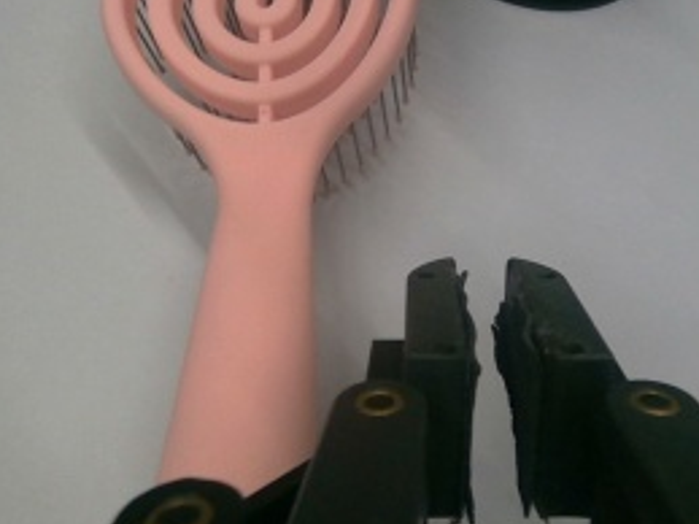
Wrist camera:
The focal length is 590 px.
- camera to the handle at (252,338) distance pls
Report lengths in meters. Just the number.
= 0.106
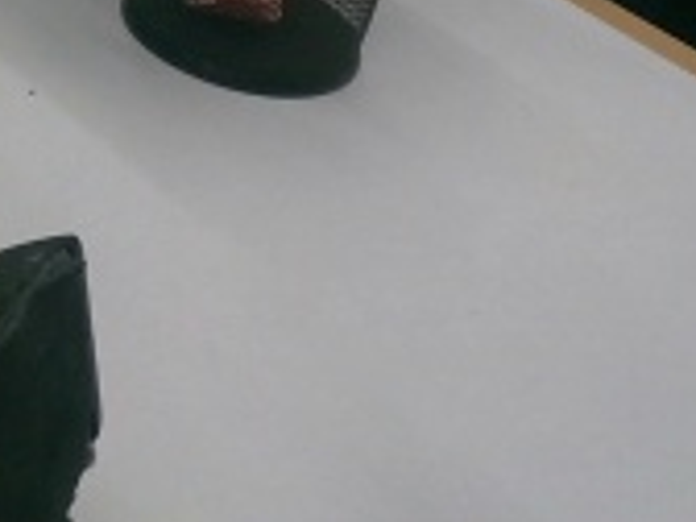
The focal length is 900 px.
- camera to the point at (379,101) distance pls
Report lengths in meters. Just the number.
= 0.307
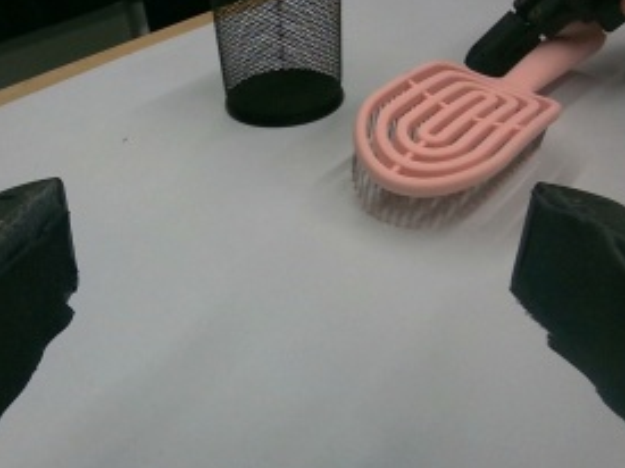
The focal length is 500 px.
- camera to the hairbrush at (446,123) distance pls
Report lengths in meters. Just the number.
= 0.240
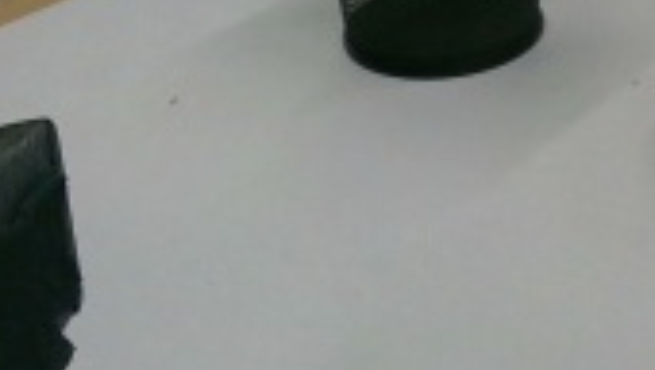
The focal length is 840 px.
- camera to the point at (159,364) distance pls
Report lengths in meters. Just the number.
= 0.223
